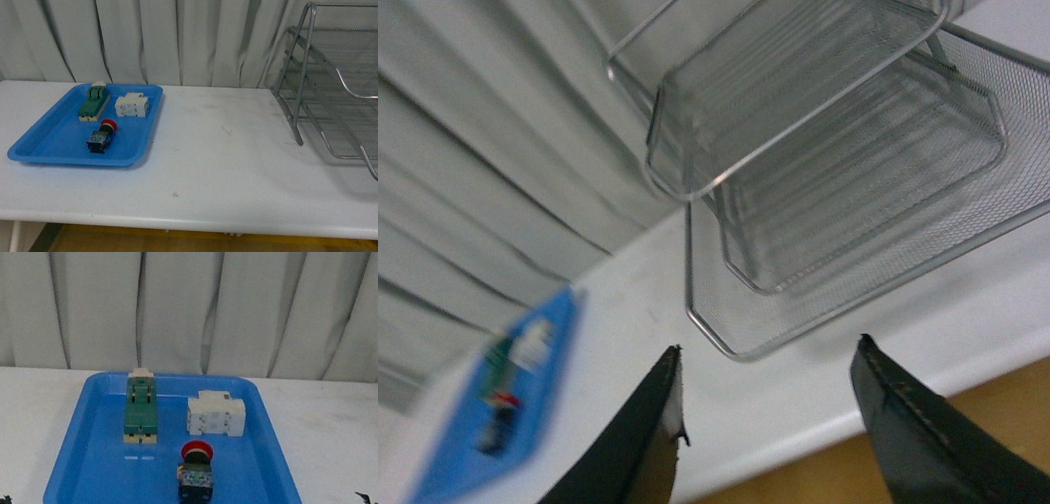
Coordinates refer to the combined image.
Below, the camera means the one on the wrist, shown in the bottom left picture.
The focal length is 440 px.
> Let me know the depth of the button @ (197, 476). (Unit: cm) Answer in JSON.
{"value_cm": 46.6}
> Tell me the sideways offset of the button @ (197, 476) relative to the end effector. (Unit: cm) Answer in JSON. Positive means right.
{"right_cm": 4.7}
